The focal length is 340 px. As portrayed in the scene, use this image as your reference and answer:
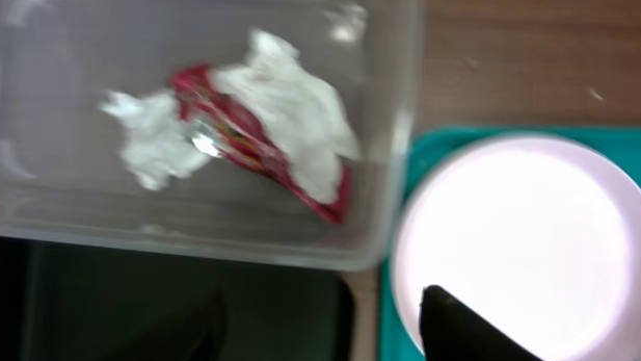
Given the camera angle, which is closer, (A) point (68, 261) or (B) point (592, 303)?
(B) point (592, 303)

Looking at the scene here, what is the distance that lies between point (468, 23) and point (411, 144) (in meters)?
0.104

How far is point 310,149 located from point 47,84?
0.732ft

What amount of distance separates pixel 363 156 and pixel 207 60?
14.2 cm

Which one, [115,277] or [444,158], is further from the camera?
[115,277]

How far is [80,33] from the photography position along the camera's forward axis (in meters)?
0.268

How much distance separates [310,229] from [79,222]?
0.599ft

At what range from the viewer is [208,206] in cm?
26.3

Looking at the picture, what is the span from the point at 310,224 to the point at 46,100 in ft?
0.765

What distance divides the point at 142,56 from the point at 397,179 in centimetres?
22.9

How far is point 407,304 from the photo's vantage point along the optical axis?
0.781 feet

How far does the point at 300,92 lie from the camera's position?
225 mm

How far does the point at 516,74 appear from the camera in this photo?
0.252 meters

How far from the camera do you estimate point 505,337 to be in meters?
0.064

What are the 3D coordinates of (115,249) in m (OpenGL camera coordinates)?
(-0.161, -0.054, -0.266)

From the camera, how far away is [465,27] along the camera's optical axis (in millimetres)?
253

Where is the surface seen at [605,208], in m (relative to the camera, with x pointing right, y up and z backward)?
(0.205, -0.020, -0.238)

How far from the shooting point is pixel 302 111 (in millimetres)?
221

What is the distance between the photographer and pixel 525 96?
25.1 centimetres

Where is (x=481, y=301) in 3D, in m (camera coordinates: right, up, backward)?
(0.121, -0.091, -0.251)
